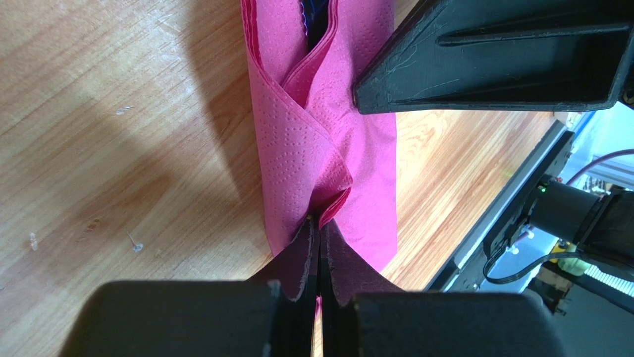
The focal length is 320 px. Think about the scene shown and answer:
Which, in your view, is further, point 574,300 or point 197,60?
point 574,300

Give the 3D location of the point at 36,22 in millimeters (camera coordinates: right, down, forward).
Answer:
(-61, -34, 68)

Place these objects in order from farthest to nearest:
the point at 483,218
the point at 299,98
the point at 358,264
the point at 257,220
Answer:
the point at 483,218, the point at 257,220, the point at 299,98, the point at 358,264

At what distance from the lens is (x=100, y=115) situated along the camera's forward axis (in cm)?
8.2

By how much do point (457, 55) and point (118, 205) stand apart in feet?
0.384

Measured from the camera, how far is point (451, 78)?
0.368 feet

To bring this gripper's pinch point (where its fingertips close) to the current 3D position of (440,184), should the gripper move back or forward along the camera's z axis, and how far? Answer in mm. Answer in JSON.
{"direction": "forward", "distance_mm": 84}

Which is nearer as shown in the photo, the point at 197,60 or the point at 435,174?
the point at 197,60

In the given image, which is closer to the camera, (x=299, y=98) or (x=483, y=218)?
(x=299, y=98)

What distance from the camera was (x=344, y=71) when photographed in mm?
120

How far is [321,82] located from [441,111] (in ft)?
0.346

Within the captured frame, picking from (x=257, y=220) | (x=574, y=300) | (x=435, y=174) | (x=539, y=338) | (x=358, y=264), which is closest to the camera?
(x=539, y=338)

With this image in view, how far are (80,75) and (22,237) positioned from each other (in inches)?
1.75

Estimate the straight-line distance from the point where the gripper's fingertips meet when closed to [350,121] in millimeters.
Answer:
49

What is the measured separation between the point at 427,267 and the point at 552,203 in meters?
0.202

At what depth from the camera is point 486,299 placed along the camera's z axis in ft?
0.105

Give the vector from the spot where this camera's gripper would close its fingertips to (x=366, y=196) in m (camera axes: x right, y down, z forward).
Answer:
(0.023, -0.012, 0.008)

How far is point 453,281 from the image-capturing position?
353 mm

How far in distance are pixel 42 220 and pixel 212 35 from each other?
0.221ft

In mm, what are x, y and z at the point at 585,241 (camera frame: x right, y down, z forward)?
(289, 65, 347)

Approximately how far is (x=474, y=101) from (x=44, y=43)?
0.401 ft

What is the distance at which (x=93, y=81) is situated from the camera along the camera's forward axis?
3.07 inches

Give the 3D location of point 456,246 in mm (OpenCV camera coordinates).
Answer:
(135, 65, 320)

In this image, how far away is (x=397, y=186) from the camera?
195 millimetres

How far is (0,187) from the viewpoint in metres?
0.075

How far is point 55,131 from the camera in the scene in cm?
7.7

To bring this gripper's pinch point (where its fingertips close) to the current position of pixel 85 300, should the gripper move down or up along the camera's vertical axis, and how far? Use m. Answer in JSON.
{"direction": "down", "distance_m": 0.018}
